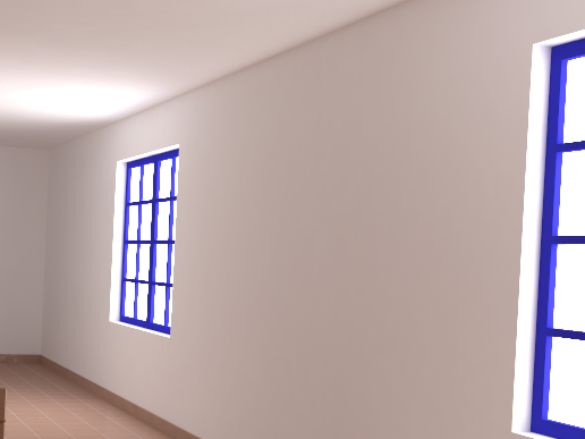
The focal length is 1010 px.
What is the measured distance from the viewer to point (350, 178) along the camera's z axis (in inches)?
197

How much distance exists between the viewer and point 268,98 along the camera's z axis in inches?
236

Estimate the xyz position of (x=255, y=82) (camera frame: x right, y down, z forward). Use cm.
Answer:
(-23, -83, 617)

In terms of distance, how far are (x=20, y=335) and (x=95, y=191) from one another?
2.79 meters

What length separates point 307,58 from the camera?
5.53 m

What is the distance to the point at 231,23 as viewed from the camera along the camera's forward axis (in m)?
5.16

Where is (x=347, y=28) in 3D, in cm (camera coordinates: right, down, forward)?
(27, -95, 514)

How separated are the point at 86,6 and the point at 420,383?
240 cm

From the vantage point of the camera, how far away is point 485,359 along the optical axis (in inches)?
155

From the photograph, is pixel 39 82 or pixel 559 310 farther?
pixel 39 82

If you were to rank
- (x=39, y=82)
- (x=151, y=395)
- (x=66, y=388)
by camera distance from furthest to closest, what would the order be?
(x=66, y=388) > (x=151, y=395) > (x=39, y=82)

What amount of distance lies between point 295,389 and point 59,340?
5878mm

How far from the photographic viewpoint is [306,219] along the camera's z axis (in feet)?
17.8

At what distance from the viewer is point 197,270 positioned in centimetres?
689

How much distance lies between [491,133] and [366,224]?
3.27 ft

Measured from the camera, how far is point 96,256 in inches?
371

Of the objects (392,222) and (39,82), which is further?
(39,82)

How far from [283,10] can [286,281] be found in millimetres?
1519

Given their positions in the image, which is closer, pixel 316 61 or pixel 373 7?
pixel 373 7

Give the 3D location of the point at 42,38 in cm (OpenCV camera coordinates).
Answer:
(-141, -102, 565)

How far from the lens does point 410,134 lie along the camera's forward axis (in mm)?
4529

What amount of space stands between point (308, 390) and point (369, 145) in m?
1.34

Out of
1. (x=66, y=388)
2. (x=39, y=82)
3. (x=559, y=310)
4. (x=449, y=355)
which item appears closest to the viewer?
(x=559, y=310)
